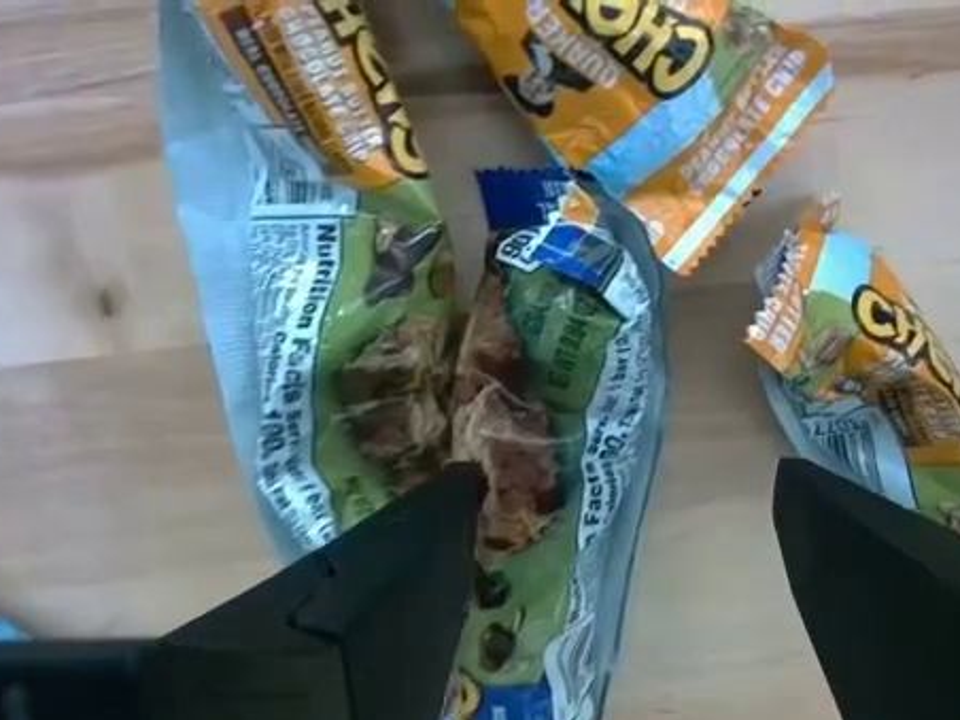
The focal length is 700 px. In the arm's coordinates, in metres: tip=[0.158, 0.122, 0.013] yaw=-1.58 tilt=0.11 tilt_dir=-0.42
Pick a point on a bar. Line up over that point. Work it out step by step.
Bar: pixel (557, 457)
Spot straight below the gripper: (639, 484)
Error right in the picture ~ -0.013 m
Error up in the picture ~ 0.006 m
Picture right, in the arm's axes = (cos(yaw), sin(yaw)) = (cos(-1.58), sin(-1.58)) = (-0.009, -1.000)
Picture up, in the arm's axes = (-sin(yaw), cos(yaw)) = (1.000, -0.009)
Move = error right * picture right + error up * picture up = -0.013 * (-0.009, -1.000) + 0.006 * (1.000, -0.009) = (0.006, 0.013) m
New position = tip + move = (0.158, 0.122) + (0.006, 0.013) = (0.164, 0.135) m
Distance to move = sqrt(0.006**2 + 0.013**2) = 0.014 m
Lined up before the move (within 0.02 m)? 0.014 < 0.02, so yes
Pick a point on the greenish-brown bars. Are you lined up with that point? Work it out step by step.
Greenish-brown bars: pixel (536, 404)
Spot straight below the gripper: (639, 484)
Error right in the picture ~ -0.016 m
Error up in the picture ~ 0.015 m
Picture right, in the arm's axes = (cos(yaw), sin(yaw)) = (cos(-1.58), sin(-1.58)) = (-0.009, -1.000)
Picture up, in the arm's axes = (-sin(yaw), cos(yaw)) = (1.000, -0.009)
Move = error right * picture right + error up * picture up = -0.016 * (-0.009, -1.000) + 0.015 * (1.000, -0.009) = (0.015, 0.016) m
New position = tip + move = (0.158, 0.122) + (0.015, 0.016) = (0.173, 0.138) m
Distance to move = sqrt(0.015**2 + 0.016**2) = 0.022 m
Lined up (within 0.02 m)? 0.022 >= 0.02, so no
